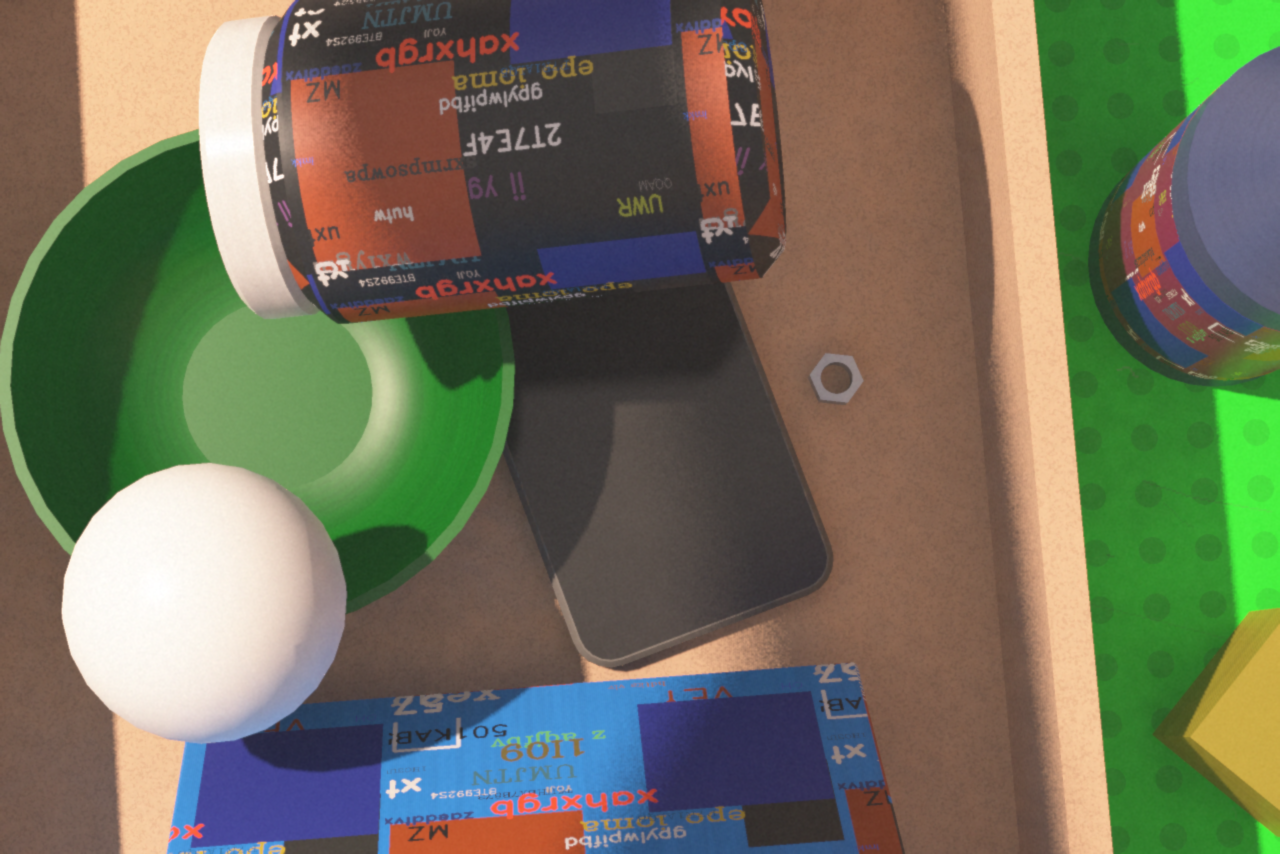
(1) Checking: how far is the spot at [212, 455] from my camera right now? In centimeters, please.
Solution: 69.0 centimetres
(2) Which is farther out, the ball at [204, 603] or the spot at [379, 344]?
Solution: the spot at [379, 344]
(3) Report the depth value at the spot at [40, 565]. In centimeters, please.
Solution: 69.0 centimetres
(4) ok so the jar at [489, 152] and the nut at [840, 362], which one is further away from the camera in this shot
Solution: the nut
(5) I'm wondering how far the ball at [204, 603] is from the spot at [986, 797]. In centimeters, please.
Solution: 23.2 centimetres
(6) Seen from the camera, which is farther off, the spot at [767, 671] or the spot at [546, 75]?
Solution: the spot at [767, 671]
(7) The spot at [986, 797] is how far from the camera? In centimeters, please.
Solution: 69.0 centimetres
